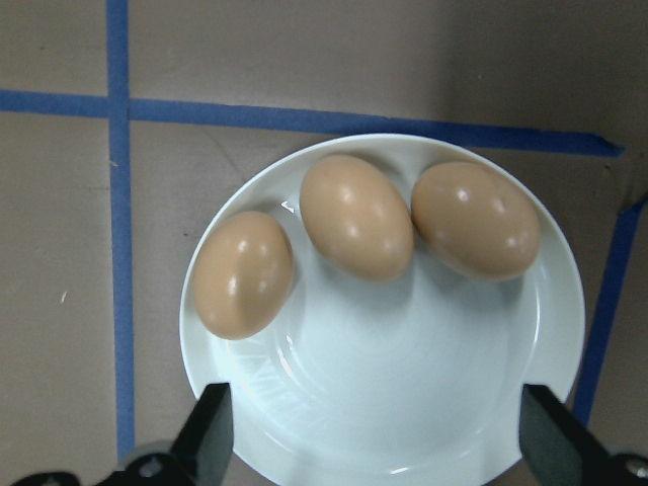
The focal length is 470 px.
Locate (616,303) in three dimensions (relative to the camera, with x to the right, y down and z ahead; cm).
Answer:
(14.9, 3.1, 24.2)

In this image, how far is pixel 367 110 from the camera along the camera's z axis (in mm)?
228

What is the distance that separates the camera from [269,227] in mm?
212

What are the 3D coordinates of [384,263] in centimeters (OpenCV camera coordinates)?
(2.3, 0.9, 19.5)

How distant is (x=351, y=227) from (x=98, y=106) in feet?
0.474

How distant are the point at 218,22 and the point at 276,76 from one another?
0.120 feet

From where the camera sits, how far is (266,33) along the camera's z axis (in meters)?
0.222

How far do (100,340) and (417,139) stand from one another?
201 millimetres

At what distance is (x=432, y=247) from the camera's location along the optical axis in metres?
0.208

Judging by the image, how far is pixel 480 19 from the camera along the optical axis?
21.7cm

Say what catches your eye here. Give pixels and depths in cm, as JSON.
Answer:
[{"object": "plate", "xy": [405, 404], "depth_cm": 24.7}]

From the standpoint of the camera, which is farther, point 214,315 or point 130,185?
point 130,185

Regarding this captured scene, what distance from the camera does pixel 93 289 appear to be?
254 mm

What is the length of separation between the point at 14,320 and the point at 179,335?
0.093m

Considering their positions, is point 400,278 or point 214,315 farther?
point 400,278

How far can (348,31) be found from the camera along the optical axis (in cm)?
22.0

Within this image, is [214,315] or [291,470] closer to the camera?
[214,315]

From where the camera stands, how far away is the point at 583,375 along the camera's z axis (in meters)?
0.250
